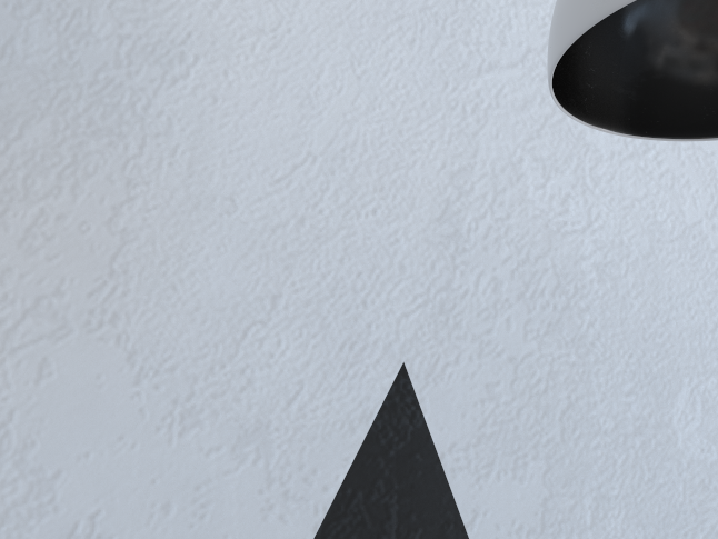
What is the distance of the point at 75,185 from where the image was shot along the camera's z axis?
579 millimetres

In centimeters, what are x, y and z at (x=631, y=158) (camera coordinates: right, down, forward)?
(20, -8, 72)

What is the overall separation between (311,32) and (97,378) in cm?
26

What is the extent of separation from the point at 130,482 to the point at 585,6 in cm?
35

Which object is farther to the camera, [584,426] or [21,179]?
[584,426]

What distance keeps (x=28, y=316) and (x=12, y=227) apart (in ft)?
0.17

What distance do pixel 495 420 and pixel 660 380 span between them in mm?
133

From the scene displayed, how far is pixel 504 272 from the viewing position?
26.0 inches

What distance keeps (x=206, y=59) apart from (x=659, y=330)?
36 centimetres

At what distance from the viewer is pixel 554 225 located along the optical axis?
68 centimetres

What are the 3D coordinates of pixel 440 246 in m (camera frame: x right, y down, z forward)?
(0.05, -0.02, 0.65)

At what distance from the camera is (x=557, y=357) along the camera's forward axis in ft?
2.17

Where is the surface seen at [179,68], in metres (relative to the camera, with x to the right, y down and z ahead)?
(-0.11, -0.12, 0.62)

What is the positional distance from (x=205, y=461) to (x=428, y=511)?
0.14 meters

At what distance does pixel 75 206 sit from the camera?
0.58 meters

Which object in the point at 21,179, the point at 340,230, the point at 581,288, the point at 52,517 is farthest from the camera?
the point at 581,288

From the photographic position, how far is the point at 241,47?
2.08 ft

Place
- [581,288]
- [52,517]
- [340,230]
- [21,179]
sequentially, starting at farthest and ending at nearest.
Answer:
[581,288] > [340,230] > [21,179] > [52,517]

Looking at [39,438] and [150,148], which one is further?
[150,148]

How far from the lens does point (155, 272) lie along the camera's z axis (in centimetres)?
58

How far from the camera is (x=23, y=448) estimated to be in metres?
0.54

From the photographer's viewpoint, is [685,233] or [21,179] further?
[685,233]

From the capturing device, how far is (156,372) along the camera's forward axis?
57 cm
